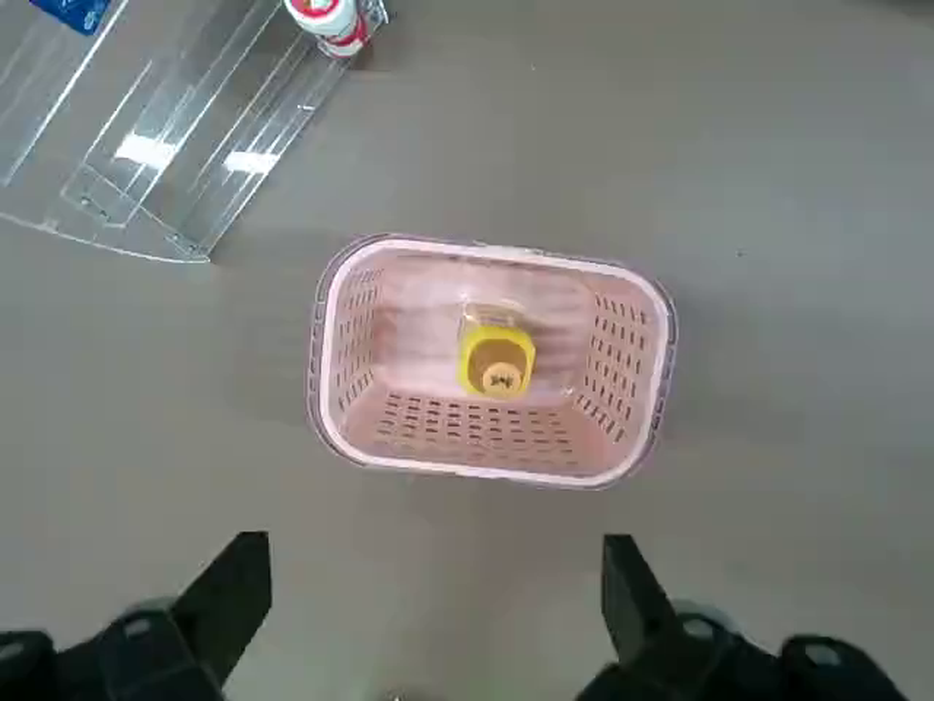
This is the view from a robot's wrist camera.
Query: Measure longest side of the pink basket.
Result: approximately 30.0 cm
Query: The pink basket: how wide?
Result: approximately 19.9 cm
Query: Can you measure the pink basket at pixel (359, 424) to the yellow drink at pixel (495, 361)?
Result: approximately 15.2 cm
